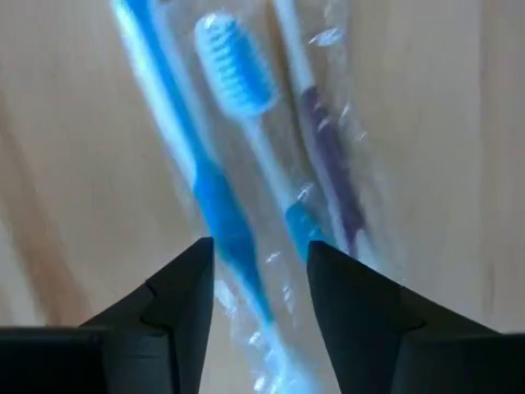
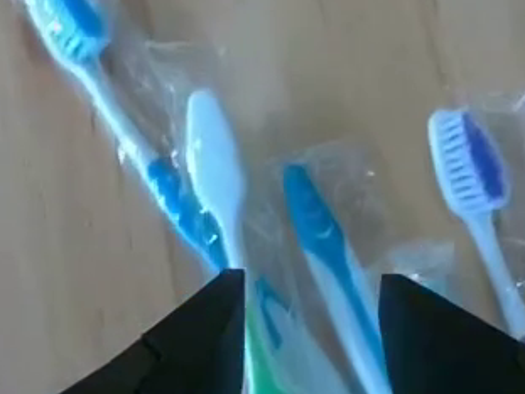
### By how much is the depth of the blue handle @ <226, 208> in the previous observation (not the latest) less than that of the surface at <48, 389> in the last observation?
1.3 in

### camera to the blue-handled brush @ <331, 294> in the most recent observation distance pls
Approximately 5.8 in

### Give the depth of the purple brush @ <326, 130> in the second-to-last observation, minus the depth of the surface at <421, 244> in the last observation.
-1.2 in

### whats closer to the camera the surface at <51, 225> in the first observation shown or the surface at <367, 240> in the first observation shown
The surface at <51, 225> in the first observation shown

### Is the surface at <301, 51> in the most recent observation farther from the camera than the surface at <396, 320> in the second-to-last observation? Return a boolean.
True

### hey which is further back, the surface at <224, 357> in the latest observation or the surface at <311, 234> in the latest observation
The surface at <311, 234> in the latest observation

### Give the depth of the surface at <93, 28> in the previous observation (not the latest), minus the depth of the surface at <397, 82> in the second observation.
-2.3 in

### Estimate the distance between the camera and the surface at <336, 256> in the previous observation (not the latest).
Approximately 3.7 in

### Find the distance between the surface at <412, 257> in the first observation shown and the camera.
Approximately 6.1 in

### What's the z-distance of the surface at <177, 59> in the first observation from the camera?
Approximately 4.2 in

